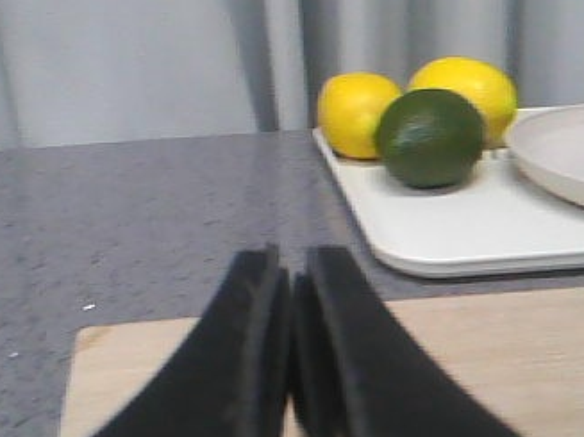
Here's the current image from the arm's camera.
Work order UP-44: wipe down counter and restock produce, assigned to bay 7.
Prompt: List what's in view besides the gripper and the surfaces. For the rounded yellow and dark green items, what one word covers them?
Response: Produce

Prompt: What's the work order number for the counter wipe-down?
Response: The work order number is UP-44.

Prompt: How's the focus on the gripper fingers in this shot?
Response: Blurry and out of focus

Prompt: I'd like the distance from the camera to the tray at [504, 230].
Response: Approximately 0.522 meters

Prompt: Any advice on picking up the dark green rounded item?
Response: Grip it gently around its sides and avoid knocking the yellow items right behind it.

